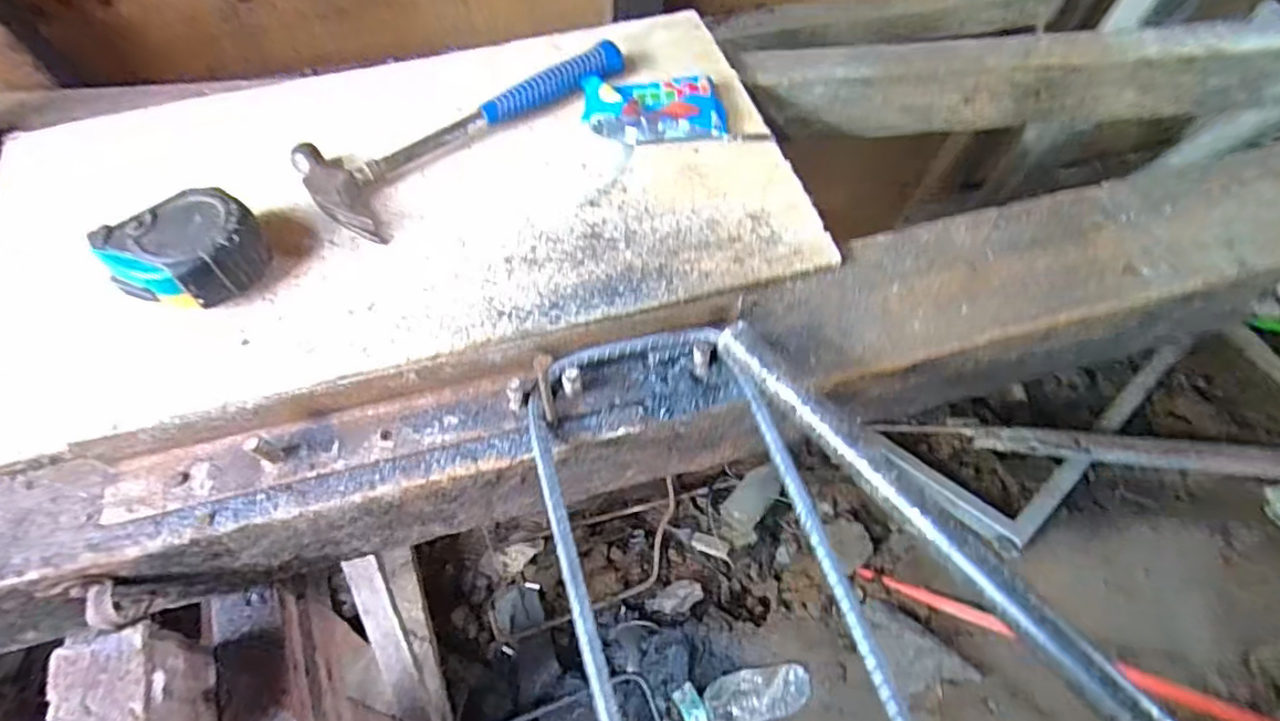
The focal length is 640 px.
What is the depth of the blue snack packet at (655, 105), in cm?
49.3
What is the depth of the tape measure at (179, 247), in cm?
39.7
